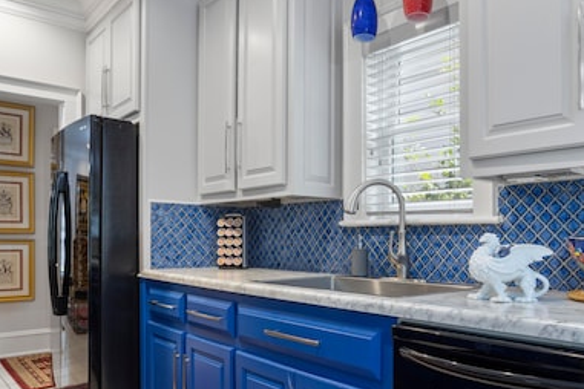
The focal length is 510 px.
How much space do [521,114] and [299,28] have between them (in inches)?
53.3

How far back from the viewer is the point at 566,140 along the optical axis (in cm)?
130

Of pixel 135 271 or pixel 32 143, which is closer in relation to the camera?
pixel 135 271

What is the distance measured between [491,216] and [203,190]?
1.79 metres

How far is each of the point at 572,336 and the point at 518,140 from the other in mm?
626

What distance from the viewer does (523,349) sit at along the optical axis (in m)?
1.05

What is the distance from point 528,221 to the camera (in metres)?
1.74

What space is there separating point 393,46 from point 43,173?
397 cm

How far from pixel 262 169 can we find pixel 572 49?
160cm

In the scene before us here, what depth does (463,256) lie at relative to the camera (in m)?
1.94

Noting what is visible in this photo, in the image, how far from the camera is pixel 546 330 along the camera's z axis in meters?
1.02

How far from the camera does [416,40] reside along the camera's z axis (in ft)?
7.36

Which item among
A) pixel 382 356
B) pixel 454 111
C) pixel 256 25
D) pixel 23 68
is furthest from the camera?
pixel 23 68

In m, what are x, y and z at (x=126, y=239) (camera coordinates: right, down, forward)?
(-0.91, 0.26, 2.95)

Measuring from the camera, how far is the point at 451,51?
210 centimetres

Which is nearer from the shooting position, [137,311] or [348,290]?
[348,290]

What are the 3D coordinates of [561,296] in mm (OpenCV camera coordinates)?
(840, 316, 1477)

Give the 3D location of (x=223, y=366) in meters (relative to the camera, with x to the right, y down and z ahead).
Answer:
(-0.29, 0.73, 2.14)

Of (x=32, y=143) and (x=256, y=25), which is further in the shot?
(x=32, y=143)

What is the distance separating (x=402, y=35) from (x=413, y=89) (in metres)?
0.25

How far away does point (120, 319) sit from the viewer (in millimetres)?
2877

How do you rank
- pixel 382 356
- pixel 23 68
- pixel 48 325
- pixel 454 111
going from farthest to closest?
1. pixel 48 325
2. pixel 23 68
3. pixel 454 111
4. pixel 382 356

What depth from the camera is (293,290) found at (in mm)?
1753
